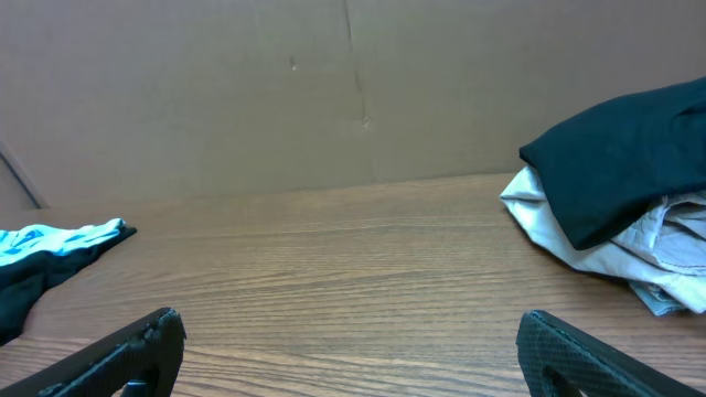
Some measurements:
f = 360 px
Would a 460 millimeters advance of the TCP along its approach vector fall short of the black garment located at <619, 158>? Yes or no?
No
How far is the black garment located at <619, 158> laterally from where the fingertips are in millimeters?
222 right
